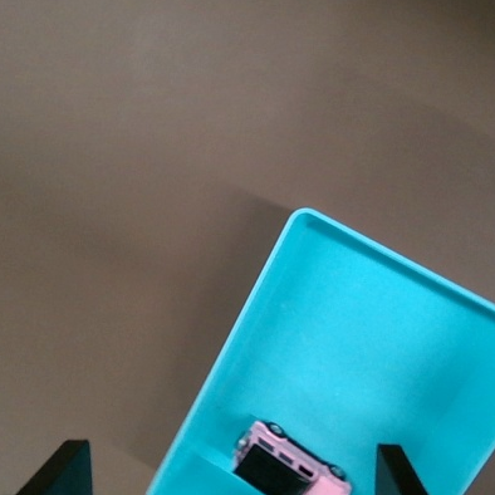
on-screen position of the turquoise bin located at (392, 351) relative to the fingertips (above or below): above
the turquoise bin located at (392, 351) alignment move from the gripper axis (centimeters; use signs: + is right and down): (+14.1, +5.5)
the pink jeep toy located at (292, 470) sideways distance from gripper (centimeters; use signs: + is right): +3.7
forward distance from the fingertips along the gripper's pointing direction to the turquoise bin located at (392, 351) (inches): 13.1
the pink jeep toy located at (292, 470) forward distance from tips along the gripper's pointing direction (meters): 0.306
